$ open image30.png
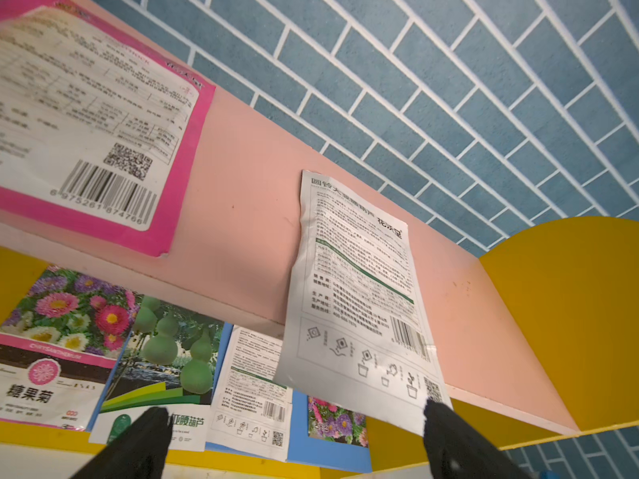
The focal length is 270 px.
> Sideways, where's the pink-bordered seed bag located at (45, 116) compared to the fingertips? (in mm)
left by 112mm
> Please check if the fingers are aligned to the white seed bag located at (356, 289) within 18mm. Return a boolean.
false
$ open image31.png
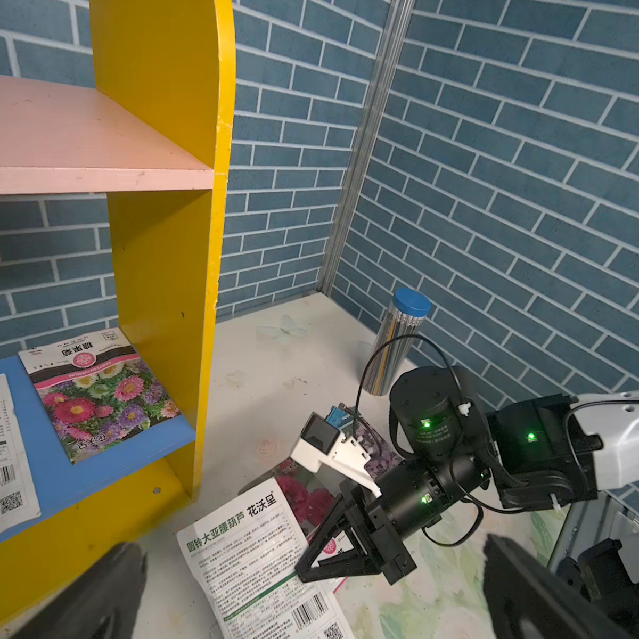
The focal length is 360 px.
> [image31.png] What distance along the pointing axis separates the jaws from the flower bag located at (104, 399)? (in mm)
267mm
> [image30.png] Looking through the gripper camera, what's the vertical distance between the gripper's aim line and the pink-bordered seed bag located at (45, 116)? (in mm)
up by 87mm
